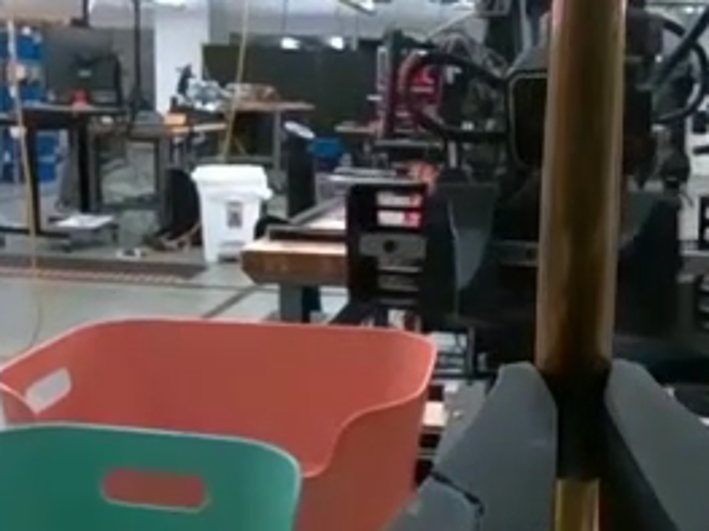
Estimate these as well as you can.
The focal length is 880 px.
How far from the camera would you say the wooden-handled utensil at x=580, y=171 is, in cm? 9.2 centimetres.
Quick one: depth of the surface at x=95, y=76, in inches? 223.8 inches.
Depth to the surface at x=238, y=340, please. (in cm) 71.6 centimetres.
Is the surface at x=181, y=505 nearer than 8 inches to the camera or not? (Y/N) N.
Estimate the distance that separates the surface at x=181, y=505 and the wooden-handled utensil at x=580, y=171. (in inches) 17.4 inches.
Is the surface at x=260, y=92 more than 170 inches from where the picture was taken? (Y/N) Y.
